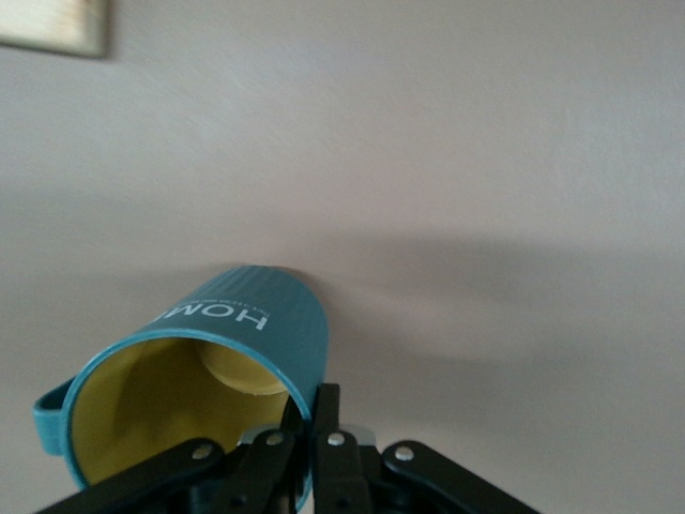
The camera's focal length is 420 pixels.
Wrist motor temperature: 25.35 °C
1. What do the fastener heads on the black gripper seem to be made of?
They seem to be made of metal.
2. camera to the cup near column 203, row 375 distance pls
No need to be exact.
23 centimetres
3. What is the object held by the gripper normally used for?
It is normally used for drinking beverages.
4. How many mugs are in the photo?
There is one mug.
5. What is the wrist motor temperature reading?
The wrist motor temperature is 25.35 °C.
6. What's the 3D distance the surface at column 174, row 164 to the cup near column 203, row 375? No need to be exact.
11 centimetres
